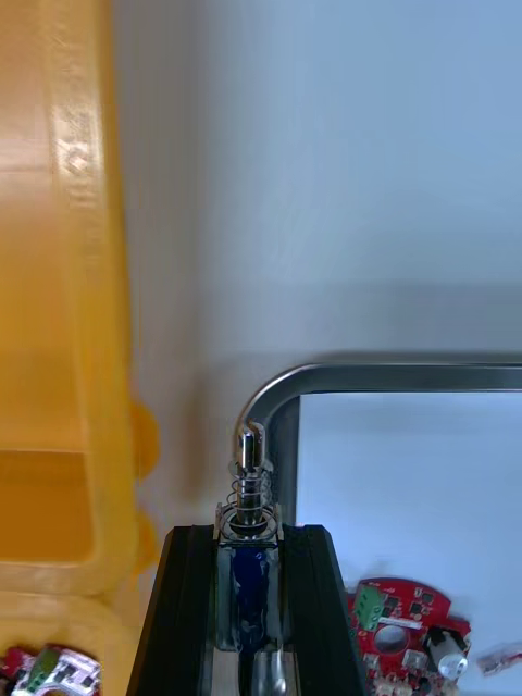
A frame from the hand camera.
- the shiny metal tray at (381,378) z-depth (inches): 6.7
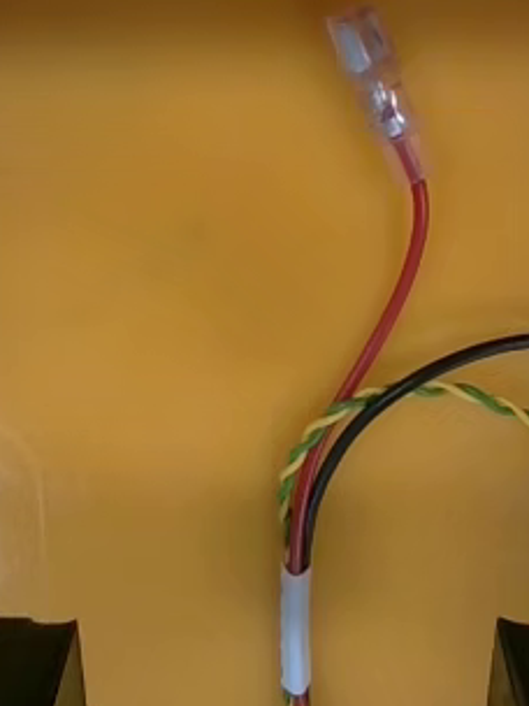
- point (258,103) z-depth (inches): 4.5
